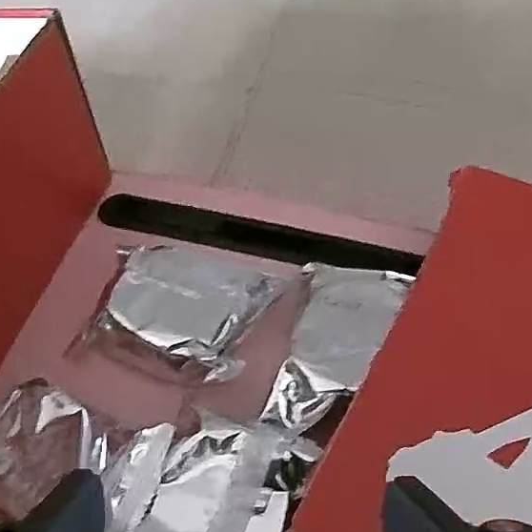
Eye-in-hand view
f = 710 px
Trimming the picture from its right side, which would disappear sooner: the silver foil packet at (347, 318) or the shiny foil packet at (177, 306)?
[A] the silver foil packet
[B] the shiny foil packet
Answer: A
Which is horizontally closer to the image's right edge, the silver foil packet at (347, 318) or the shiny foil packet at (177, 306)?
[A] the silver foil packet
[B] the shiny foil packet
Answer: A
